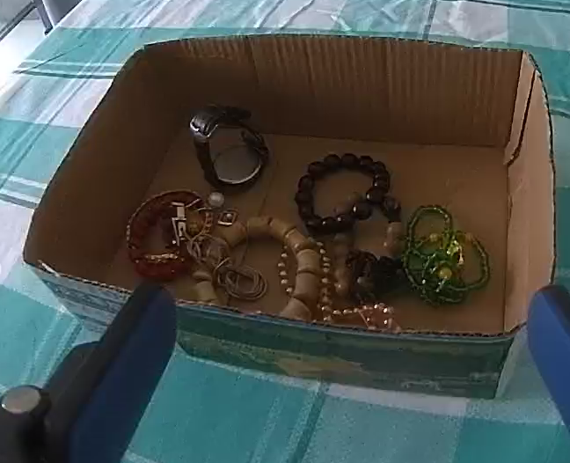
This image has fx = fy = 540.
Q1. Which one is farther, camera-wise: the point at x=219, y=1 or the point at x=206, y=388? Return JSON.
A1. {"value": "point at x=219, y=1"}

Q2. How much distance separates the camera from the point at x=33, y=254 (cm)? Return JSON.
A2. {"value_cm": 30.8}

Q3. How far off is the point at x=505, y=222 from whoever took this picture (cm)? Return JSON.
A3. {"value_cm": 33.8}

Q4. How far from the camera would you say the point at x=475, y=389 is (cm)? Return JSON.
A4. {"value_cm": 26.9}

